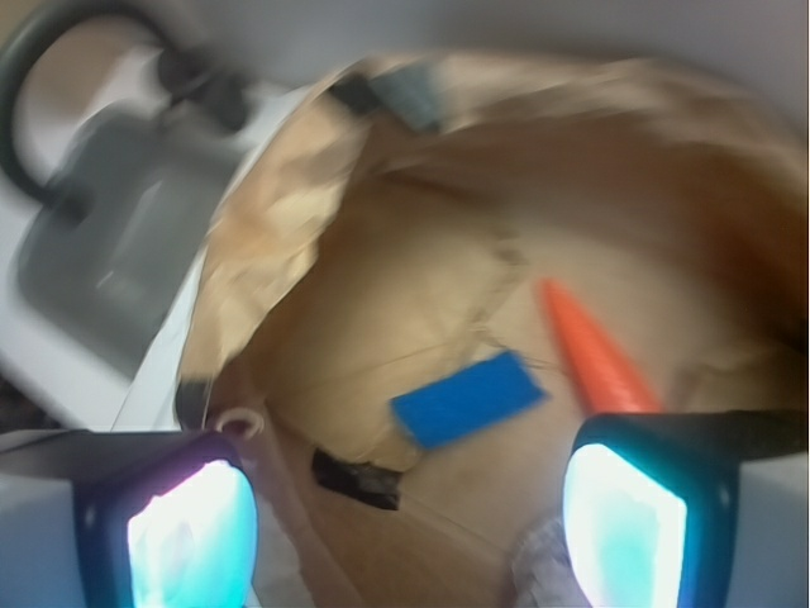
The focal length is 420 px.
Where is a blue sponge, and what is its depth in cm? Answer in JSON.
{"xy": [446, 411], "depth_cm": 17.9}
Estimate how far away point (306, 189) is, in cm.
13.1
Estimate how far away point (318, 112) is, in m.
0.12
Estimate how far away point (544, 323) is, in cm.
21.1
